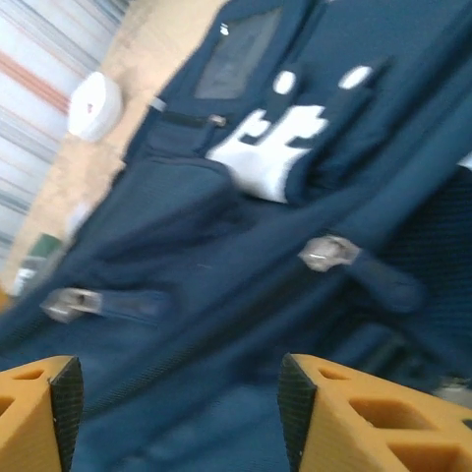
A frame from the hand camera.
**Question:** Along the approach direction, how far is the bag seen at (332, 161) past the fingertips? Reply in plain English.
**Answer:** The forward distance from the fingertips along the gripper's axis to the bag is 105 mm.

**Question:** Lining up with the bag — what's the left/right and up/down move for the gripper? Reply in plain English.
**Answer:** In the plane perpendicular to the gripper's axis, the tool must move to align with the bag by 68 mm to the right and 22 mm up.

